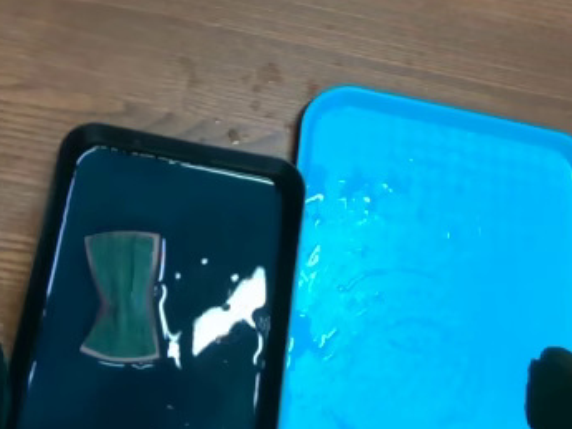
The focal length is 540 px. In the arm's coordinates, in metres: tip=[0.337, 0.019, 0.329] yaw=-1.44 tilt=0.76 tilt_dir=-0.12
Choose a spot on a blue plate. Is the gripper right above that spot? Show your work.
Blue plate: at (451, 280)
Where the gripper would land: (166, 339)
Error right in the picture ≈ 0.243 m
Error up in the picture ≈ 0.050 m
Picture right, in the arm's axes = (cos(yaw), sin(yaw)) = (cos(-1.44), sin(-1.44)) = (0.130, -0.991)
Picture up, in the arm's axes = (-sin(yaw), cos(yaw)) = (0.991, 0.130)
Move = error right × picture right + error up × picture up = 0.243 × (0.130, -0.991) + 0.050 × (0.991, 0.130) = (0.081, -0.234) m
Goal = tip + move = (0.337, 0.019) + (0.081, -0.234) = (0.418, -0.215) m
Distance to move = √(0.081² + (-0.234)²) = 0.248 m
Lined up (within 0.02 m)? 0.248 ≥ 0.02, so no
